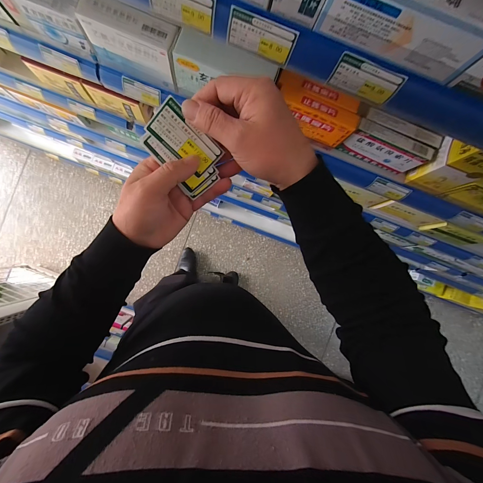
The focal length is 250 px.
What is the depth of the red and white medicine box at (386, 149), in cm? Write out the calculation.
Edges: (337, 148), (435, 153)
True span ≈ 16.3 cm
Apparent span = √((435 - 337)² + (153 - 148)²) = 98 px
Depth = focal length · true span / apparent span = 250 · 16.3 / 98 = 41.6 cm
